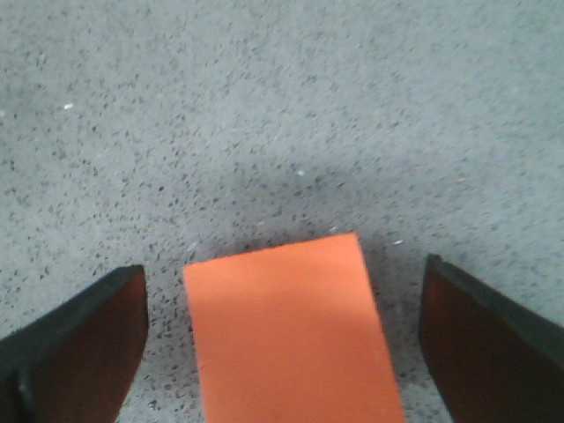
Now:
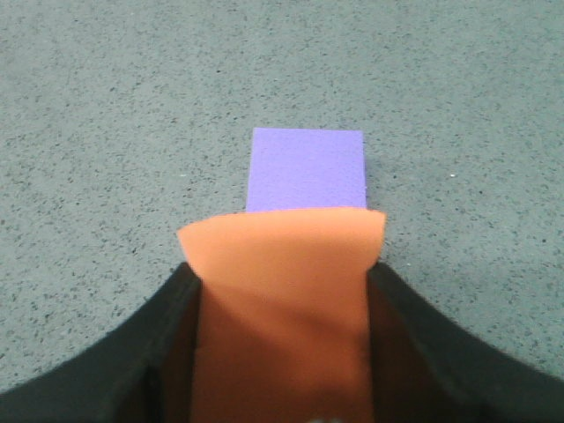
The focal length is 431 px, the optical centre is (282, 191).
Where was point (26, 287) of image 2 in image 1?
out of view
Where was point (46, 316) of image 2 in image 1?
out of view
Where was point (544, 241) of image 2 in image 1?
[162, 189]
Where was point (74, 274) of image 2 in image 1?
out of view
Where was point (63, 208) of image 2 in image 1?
out of view
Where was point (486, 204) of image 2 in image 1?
[98, 145]
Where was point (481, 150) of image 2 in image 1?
[112, 69]
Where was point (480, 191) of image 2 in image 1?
[95, 127]
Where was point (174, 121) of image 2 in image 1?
out of view
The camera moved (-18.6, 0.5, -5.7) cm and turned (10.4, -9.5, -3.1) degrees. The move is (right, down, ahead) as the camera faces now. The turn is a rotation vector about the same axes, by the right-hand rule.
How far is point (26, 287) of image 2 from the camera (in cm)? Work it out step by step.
In image 1: out of view, so can't triangulate
Estimated depth ≈ 25.9 cm
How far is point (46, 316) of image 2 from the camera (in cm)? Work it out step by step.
In image 1: out of view, so can't triangulate
Estimated depth ≈ 25.0 cm
